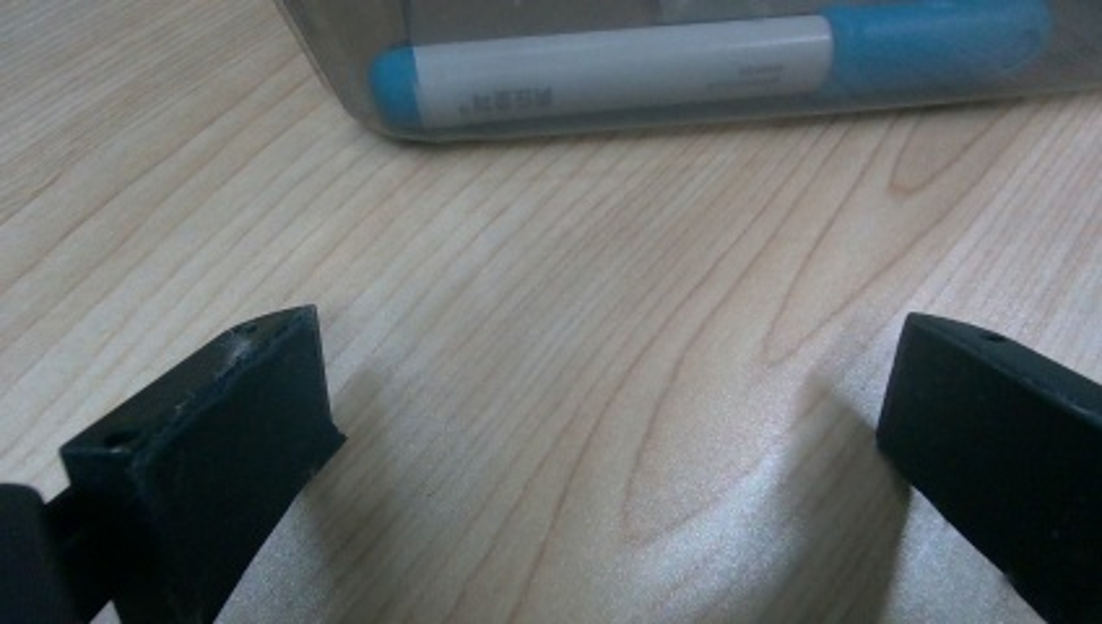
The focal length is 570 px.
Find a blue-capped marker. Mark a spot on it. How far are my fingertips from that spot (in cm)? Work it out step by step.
Where the fingertips would meet: at (599, 349), depth ≈ 11.4 cm
Blue-capped marker: at (939, 45), depth ≈ 11.3 cm
Ahead = object depth - fingertip depth = 11.3 - 11.4 = -0.1 cm
Right of the fingertips ≈ 6.9 cm
Down from the fingertips ≈ -6.1 cm
Straight-line distance = √(ahead² + right² + down²) = √((-0.1)² + 6.9² + (-6.1)²) = 9.2 cm
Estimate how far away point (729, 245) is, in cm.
11.5
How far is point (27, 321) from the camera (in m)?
0.105
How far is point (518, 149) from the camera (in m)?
0.124
